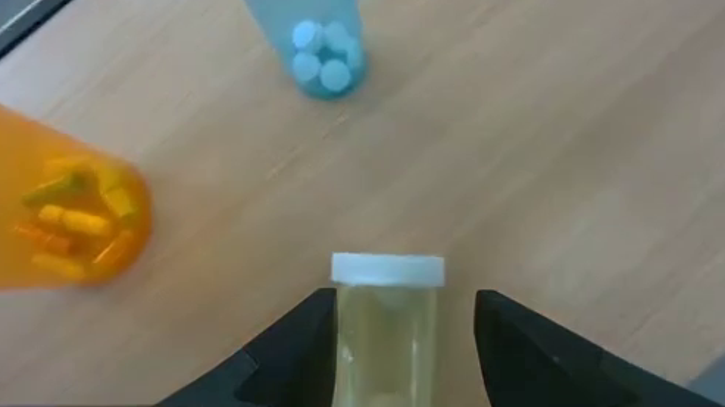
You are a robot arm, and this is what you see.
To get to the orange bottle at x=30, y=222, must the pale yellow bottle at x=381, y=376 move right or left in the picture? Left
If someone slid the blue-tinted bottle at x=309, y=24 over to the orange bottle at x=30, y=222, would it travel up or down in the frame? Down
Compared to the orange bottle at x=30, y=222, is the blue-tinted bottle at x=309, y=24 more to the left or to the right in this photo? Right
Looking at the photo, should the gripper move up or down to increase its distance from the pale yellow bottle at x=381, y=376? Up
